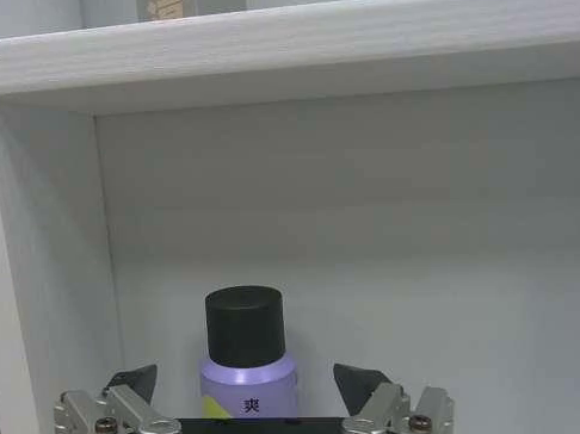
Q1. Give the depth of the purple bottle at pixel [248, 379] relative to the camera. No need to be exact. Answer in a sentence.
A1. The depth at the purple bottle at pixel [248, 379] is 8 in.

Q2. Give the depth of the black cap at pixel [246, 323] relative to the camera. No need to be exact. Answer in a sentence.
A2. The depth at the black cap at pixel [246, 323] is 8 in.

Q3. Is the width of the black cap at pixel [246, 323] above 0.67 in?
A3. Yes.

